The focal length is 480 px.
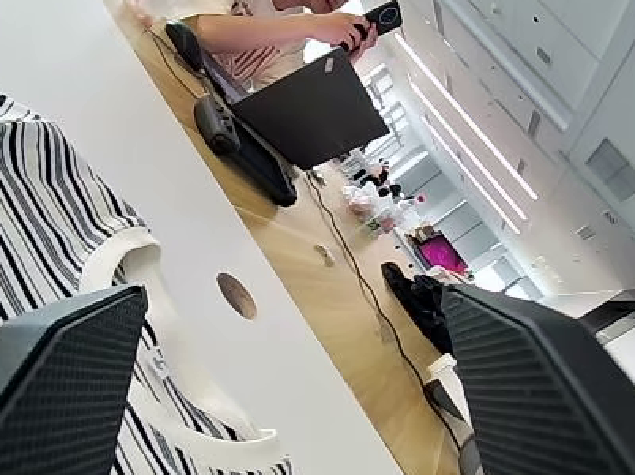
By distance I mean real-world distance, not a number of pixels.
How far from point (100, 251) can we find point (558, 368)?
0.851 ft

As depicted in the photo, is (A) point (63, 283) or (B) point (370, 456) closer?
(A) point (63, 283)

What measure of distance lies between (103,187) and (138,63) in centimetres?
34.2

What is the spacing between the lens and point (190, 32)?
864mm

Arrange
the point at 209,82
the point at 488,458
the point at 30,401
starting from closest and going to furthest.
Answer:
the point at 30,401
the point at 488,458
the point at 209,82

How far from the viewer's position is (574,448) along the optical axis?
5.9 cm

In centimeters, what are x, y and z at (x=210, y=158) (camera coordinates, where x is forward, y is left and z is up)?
(61.2, 13.6, 10.0)

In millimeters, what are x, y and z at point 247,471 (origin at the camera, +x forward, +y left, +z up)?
(244, 37, -123)

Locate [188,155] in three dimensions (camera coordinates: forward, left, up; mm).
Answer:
(527, 141, 89)

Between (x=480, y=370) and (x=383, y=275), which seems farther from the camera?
(x=383, y=275)

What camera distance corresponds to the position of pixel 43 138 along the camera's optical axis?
0.932ft

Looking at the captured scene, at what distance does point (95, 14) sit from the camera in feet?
1.923

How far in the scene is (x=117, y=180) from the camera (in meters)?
0.365

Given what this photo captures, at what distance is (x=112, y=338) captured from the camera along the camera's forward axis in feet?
0.283

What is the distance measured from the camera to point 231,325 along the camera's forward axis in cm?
35.8

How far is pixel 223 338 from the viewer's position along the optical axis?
1.113ft

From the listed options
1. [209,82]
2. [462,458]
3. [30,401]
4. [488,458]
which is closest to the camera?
[30,401]

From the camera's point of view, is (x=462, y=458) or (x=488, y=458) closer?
(x=488, y=458)

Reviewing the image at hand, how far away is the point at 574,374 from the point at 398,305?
1.009 m

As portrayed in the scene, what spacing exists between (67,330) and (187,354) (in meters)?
0.213

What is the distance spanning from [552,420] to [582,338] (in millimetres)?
13

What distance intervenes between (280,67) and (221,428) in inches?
47.36

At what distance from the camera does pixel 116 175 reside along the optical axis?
0.366 m
